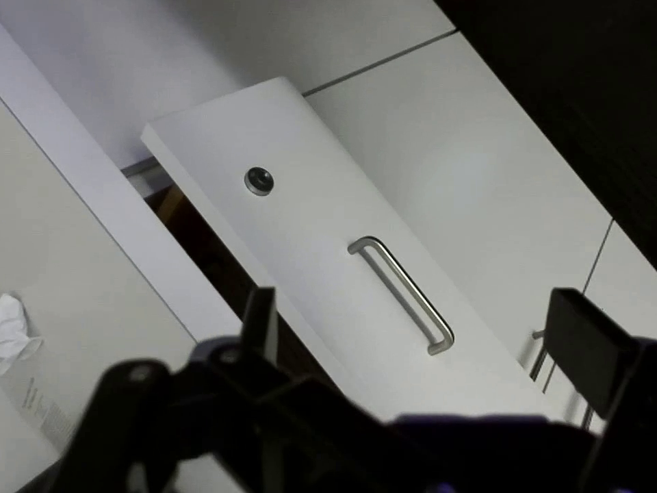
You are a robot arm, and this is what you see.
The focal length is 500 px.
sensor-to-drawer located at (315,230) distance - 40.1cm.
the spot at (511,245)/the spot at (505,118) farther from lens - The spot at (505,118).
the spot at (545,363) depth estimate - 61.6cm.
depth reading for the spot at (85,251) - 38.7cm.
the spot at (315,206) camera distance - 41.3cm.
